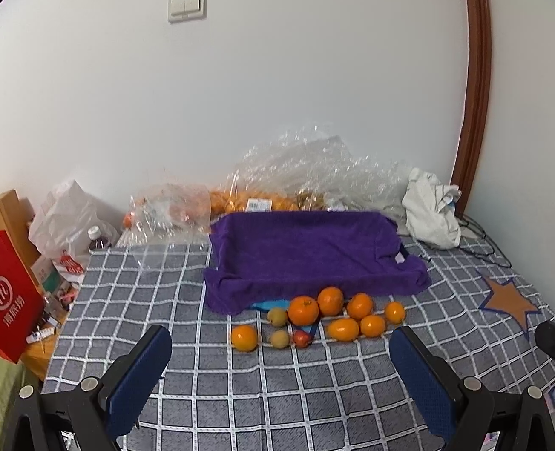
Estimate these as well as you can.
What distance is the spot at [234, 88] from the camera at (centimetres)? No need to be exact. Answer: 55 cm.
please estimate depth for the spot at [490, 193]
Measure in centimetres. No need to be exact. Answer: 59 cm.
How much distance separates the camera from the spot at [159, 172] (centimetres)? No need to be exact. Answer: 62 cm.
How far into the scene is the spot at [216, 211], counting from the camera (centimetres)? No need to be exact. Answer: 60 cm.
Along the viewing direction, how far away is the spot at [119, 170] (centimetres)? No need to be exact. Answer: 60 cm.
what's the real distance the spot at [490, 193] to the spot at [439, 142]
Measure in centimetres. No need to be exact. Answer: 22 cm.
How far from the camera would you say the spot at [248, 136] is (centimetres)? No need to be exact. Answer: 61 cm.
